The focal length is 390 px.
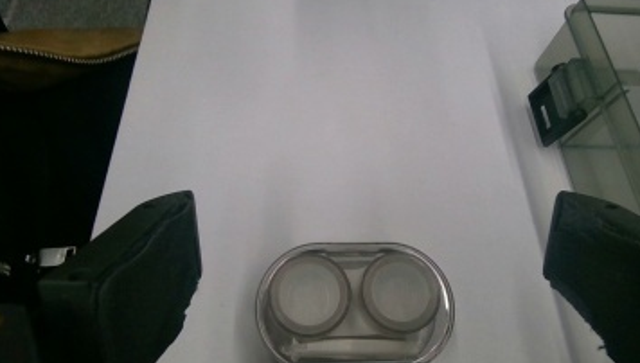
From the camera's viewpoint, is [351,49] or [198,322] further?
[351,49]

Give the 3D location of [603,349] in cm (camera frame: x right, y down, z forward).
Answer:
(10.4, 6.2, 13.7)

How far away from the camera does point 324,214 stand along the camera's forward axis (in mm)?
156

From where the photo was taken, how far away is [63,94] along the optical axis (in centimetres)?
25.7

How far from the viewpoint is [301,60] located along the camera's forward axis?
190 mm

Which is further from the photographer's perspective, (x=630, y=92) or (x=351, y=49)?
(x=351, y=49)

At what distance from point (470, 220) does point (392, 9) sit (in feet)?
0.398

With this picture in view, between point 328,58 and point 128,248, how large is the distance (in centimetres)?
14.7

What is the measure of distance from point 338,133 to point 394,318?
0.083 metres

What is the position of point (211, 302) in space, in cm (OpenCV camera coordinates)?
(-3.8, 4.3, 14.1)

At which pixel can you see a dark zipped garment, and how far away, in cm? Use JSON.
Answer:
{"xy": [31, 101], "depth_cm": 24.7}

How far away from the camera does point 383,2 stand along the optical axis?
0.689 feet

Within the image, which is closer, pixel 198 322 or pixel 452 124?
pixel 198 322

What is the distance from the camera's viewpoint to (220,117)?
17.4 centimetres

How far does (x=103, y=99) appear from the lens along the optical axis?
0.858ft

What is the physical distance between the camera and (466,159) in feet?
0.558

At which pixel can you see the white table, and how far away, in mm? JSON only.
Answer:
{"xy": [319, 101], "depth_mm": 180}

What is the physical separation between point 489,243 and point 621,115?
0.066 m

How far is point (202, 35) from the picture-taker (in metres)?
0.194
